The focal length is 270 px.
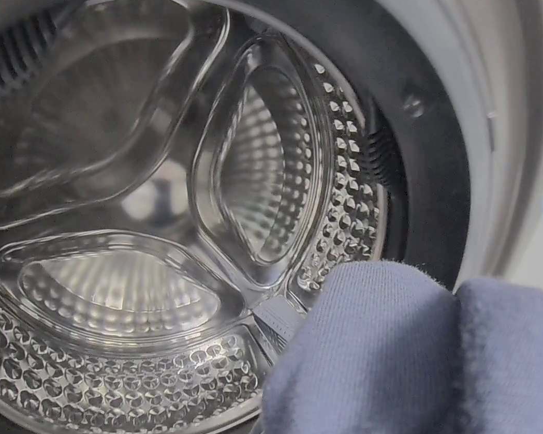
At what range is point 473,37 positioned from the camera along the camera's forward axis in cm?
7.9

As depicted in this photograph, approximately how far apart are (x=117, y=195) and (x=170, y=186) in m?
0.062

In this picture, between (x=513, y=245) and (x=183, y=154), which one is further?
(x=183, y=154)

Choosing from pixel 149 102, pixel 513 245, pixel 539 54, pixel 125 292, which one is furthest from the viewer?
pixel 125 292

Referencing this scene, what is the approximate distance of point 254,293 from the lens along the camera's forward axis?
453 mm

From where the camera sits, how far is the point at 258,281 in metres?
0.453

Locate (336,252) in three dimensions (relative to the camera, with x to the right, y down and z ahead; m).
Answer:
(0.098, 0.054, 0.403)

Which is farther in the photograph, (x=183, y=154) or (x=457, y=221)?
(x=183, y=154)

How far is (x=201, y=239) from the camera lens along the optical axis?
375mm

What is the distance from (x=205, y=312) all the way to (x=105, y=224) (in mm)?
203

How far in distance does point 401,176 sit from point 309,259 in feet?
1.049

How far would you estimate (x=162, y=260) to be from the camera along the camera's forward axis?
36.5 cm

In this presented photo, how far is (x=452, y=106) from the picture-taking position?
7.7cm

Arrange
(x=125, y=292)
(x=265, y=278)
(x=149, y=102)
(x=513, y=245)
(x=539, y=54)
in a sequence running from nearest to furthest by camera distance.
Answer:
(x=539, y=54)
(x=513, y=245)
(x=149, y=102)
(x=125, y=292)
(x=265, y=278)

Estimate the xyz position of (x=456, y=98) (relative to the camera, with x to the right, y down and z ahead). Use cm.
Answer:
(6.1, -4.4, 7.6)

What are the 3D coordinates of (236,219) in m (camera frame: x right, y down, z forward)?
(-0.050, 0.003, 0.391)

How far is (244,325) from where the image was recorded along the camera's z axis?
438 mm

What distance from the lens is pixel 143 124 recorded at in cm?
29.2

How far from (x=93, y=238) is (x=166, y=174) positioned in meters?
0.122

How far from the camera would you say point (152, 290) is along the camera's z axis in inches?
14.59

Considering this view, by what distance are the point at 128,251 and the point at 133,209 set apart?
5.9cm

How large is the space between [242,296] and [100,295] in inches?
8.56

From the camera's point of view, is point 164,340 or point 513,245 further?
point 164,340
